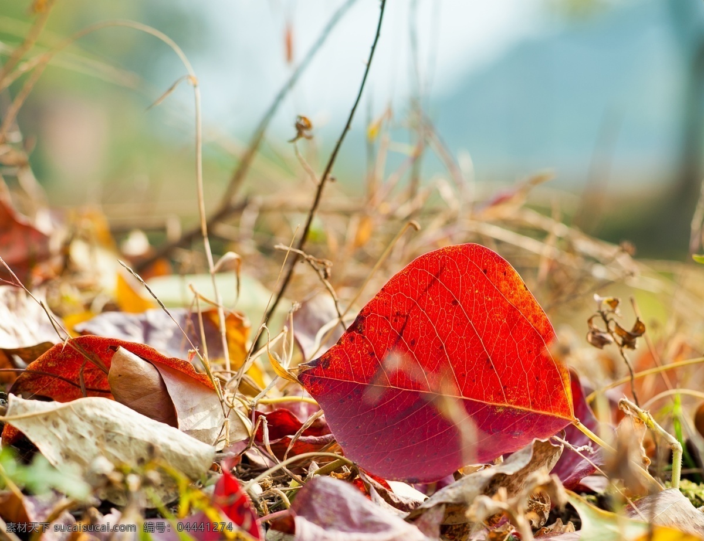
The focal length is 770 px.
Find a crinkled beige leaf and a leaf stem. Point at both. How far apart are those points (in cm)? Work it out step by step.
Crinkled beige leaf: at (492, 480), depth ≈ 16.6 cm
Leaf stem: at (613, 450), depth ≈ 17.5 cm
Offset across the image ≈ 2.9 cm
Depth offset = 17.5 − 16.6 = 0.9 cm
Total distance = √(offset across the image² + depth offset²) = √(2.9² + 0.9²) = 3.0 cm
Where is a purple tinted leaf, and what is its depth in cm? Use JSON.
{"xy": [578, 439], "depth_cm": 21.4}
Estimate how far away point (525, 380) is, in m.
0.183
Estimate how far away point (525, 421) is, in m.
0.181
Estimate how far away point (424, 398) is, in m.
0.183
